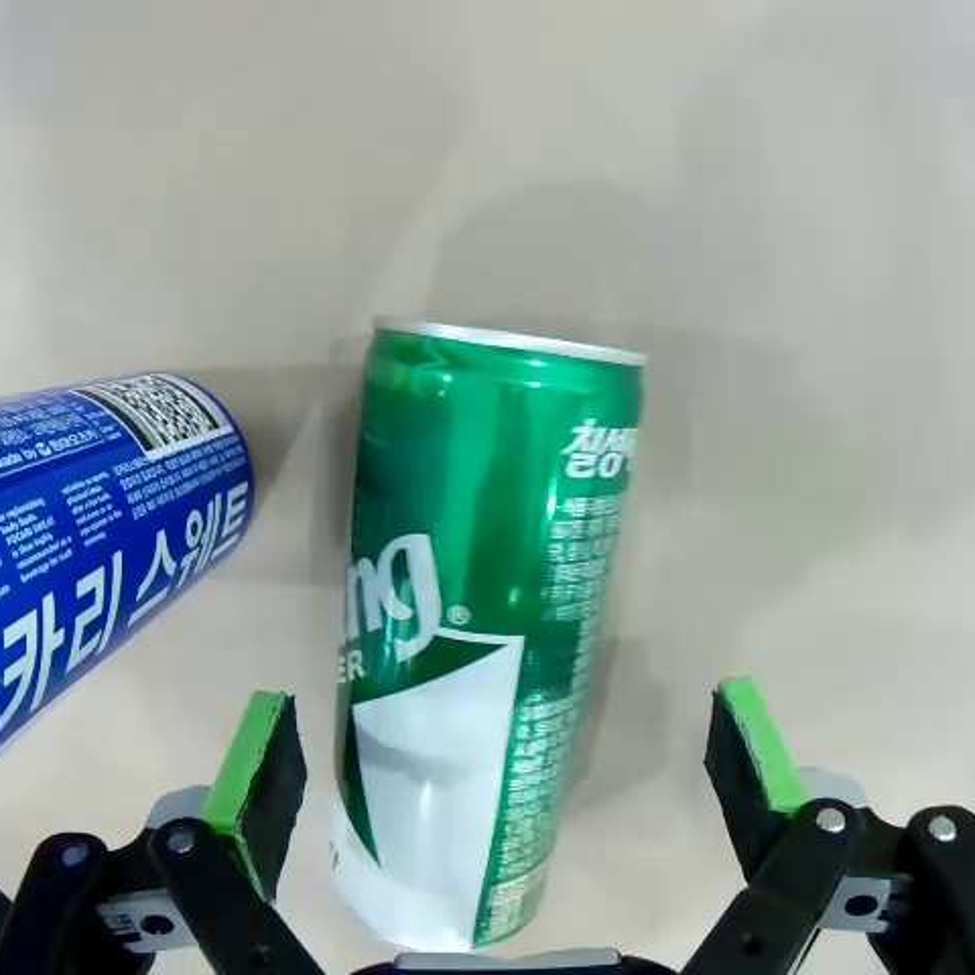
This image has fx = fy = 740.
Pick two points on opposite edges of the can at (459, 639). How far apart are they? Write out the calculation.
True span ≈ 4.5 cm
Edge pixels: (343, 625), (591, 656)
Apparent span = √((591 − 343)² + (656 − 625)²) = 250 px
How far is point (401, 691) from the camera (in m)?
0.12
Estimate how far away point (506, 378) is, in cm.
10.9
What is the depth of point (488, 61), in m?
0.14
